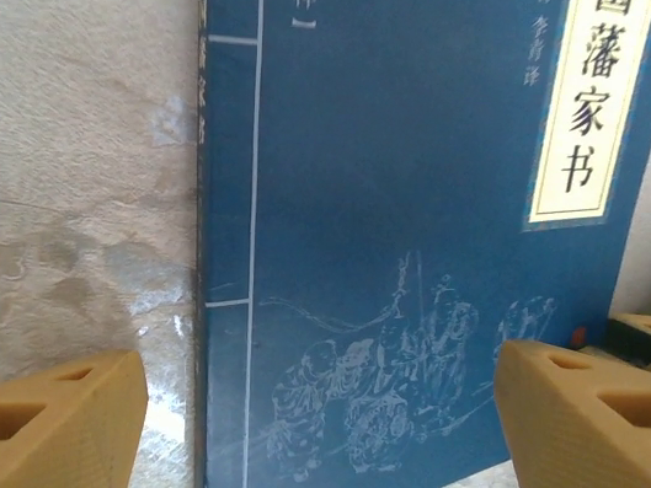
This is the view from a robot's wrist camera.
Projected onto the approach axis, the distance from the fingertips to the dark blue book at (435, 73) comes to 4 cm.
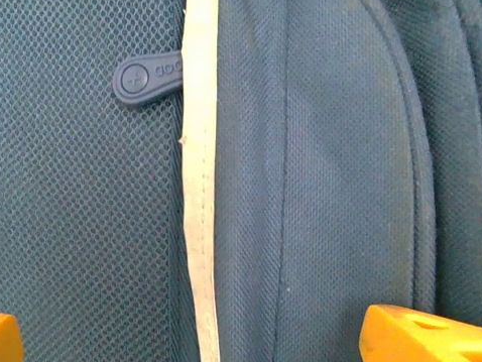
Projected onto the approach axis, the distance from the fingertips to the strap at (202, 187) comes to 2 cm.
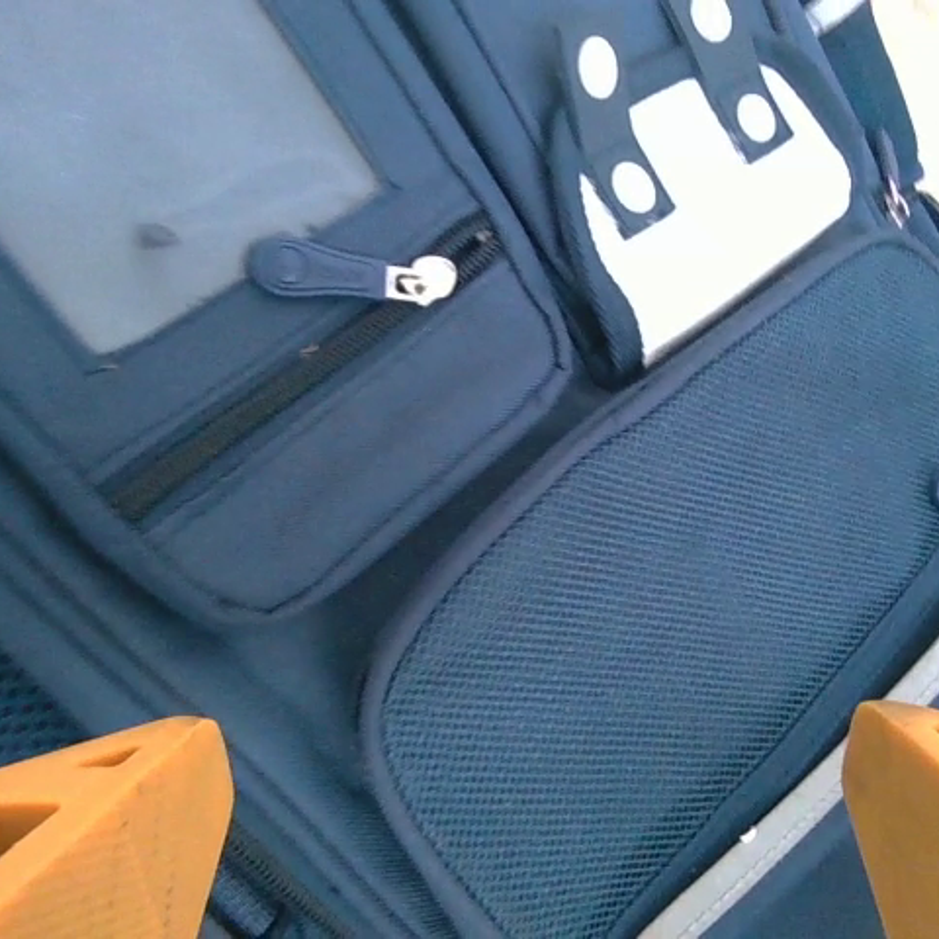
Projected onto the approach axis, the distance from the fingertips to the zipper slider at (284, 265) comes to 11 cm.
